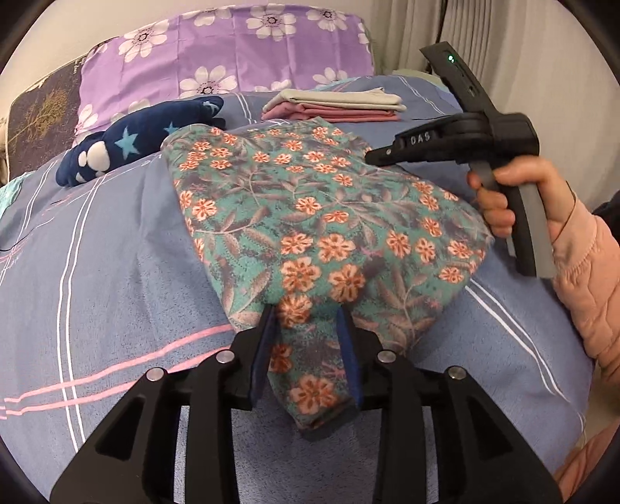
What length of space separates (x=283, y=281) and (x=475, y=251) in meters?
0.142

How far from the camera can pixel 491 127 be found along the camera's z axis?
0.129 meters

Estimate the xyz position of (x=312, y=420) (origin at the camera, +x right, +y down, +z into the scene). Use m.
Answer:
(0.003, 0.075, 0.088)

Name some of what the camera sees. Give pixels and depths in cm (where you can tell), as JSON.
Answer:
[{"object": "navy star-patterned garment", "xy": [136, 143], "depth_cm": 29.8}, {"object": "blue striped bedsheet", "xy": [97, 271]}]

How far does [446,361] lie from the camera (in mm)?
122

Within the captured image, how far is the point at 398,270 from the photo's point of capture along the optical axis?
5.31 inches

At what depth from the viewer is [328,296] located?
11.9cm

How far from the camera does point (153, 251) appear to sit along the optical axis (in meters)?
0.169

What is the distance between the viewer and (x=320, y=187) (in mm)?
185

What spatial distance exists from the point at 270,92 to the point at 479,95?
28.16 inches

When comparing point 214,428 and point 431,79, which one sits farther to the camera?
point 431,79

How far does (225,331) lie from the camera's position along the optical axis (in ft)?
0.425

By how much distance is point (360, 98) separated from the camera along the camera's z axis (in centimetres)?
37.4

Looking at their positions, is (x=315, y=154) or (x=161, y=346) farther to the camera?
(x=315, y=154)

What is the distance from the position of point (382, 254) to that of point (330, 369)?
0.072 metres

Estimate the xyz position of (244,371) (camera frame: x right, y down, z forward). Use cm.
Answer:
(-2.1, 4.0, 7.2)

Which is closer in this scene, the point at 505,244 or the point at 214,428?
the point at 214,428

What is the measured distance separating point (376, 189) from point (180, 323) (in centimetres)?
17.5
